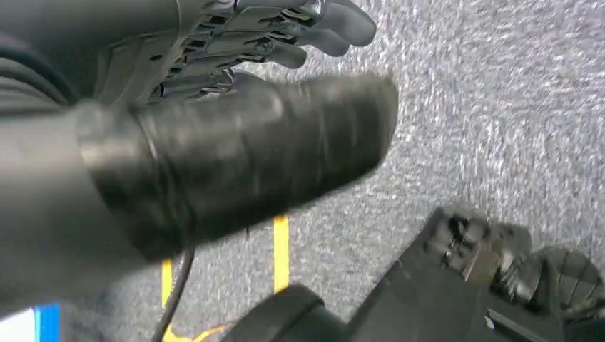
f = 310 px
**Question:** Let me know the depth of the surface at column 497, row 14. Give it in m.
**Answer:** 0.342 m

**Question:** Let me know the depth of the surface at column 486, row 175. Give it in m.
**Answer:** 0.331 m

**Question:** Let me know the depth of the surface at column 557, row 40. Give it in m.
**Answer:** 0.317 m

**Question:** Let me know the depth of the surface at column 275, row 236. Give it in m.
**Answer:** 0.424 m

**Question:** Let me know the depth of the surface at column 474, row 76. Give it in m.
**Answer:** 0.346 m

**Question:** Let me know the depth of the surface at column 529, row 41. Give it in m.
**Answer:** 0.327 m

